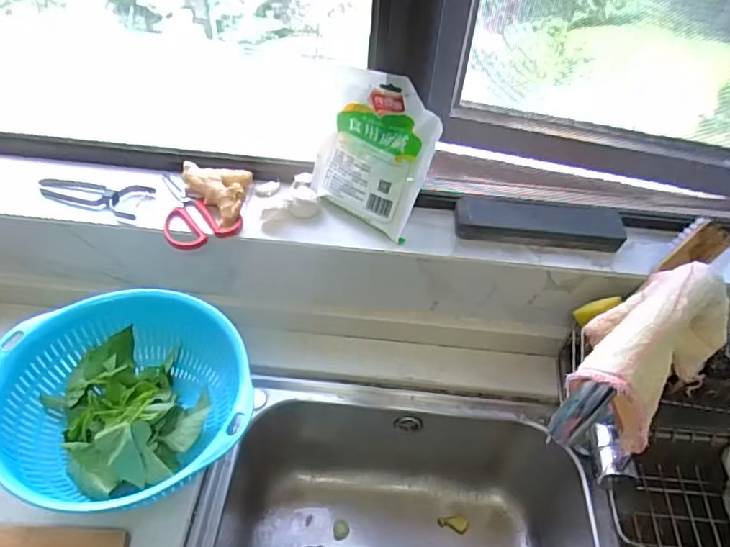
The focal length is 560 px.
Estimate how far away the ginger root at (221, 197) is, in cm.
68.3
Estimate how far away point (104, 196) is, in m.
0.682
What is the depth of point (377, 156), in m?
0.632
